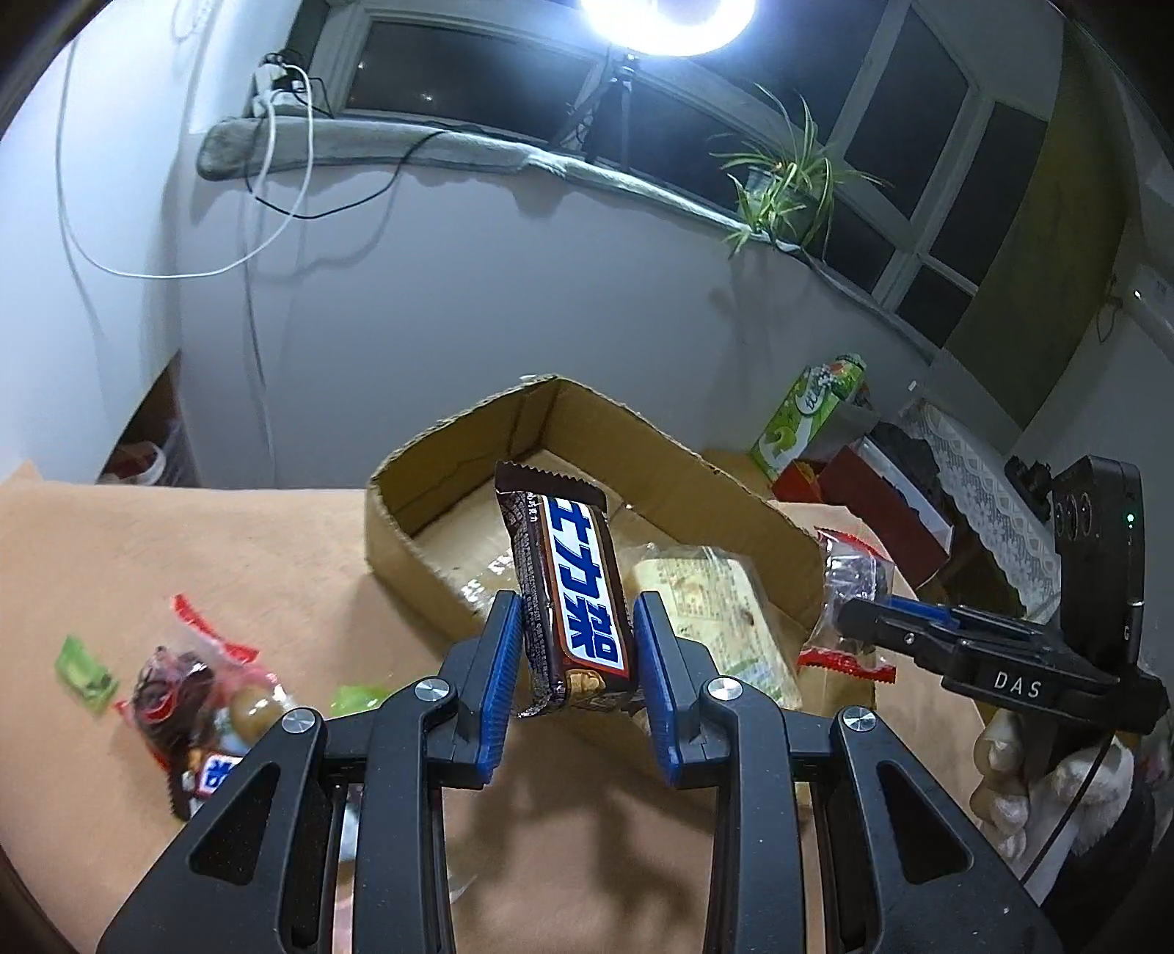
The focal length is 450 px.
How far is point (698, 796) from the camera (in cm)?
16.9
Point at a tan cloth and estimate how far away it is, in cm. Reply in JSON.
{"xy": [580, 853], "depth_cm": 14.7}
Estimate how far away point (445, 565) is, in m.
0.226
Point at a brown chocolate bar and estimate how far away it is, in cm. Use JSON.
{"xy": [580, 650], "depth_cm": 10.2}
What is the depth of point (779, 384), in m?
0.840
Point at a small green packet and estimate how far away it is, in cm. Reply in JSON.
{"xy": [348, 700], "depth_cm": 15.4}
